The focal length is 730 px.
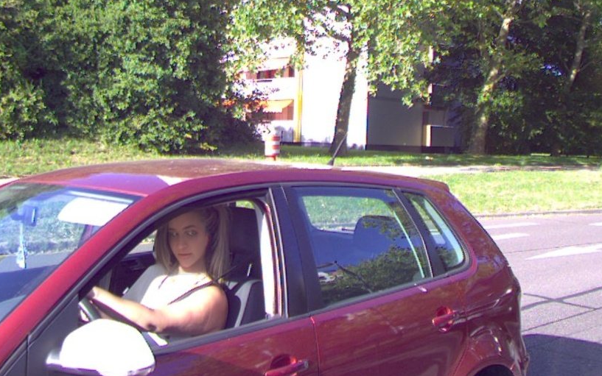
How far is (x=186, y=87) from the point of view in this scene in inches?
910

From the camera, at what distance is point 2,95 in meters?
19.2

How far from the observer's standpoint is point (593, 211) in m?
18.5

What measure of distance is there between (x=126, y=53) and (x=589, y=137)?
1086 inches

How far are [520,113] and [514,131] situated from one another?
946mm

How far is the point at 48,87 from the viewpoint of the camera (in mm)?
21331

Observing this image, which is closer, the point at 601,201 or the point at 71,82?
the point at 601,201

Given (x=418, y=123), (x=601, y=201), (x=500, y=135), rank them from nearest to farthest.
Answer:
(x=601, y=201) < (x=500, y=135) < (x=418, y=123)

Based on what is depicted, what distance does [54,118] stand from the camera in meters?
20.1

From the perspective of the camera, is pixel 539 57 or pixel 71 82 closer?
pixel 71 82

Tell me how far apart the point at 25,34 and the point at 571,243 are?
15763 mm

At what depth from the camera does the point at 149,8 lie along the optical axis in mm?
22192

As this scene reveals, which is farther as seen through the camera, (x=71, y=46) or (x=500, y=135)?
(x=500, y=135)

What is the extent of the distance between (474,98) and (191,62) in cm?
2358

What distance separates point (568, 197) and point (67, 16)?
1487 cm

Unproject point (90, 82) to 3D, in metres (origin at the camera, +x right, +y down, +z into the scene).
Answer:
(-6.29, -3.03, 21.10)

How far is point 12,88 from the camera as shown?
19.8 m

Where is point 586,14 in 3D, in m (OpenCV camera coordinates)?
(16.31, -9.74, 44.29)

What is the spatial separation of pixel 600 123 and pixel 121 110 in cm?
3222

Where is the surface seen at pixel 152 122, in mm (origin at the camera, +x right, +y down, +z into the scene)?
(-4610, -1930, 22054)

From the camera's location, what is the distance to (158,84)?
2125cm

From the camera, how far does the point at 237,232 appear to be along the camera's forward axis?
160 inches

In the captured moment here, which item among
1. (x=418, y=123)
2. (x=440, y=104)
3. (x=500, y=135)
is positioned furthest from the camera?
(x=418, y=123)
